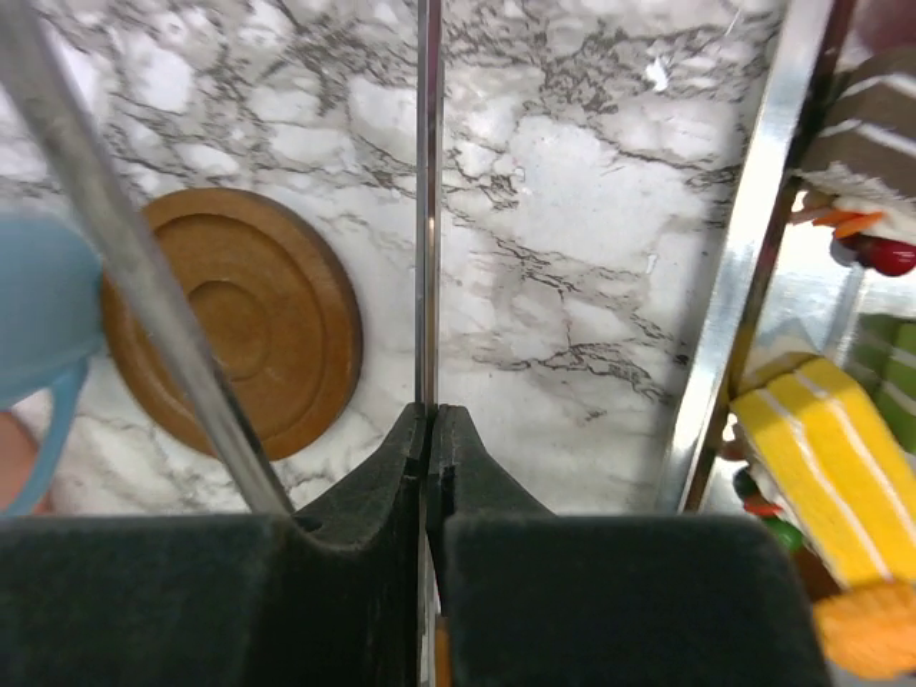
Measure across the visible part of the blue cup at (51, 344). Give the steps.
Real size ≈ 10.3 cm
Opposite edges: (51, 218), (51, 483)
Size in the image = 483 − 218 = 265 px
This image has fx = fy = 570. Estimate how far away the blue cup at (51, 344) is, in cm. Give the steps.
Depth = focal length × real size / size in the image = 570 × 10.3 / 265 = 22.2 cm
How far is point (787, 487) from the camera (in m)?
0.165
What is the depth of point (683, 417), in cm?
18.5
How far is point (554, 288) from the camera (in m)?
0.193
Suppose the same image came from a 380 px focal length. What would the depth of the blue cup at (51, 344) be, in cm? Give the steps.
Depth = focal length × real size / size in the image = 380 × 10.3 / 265 = 14.8 cm
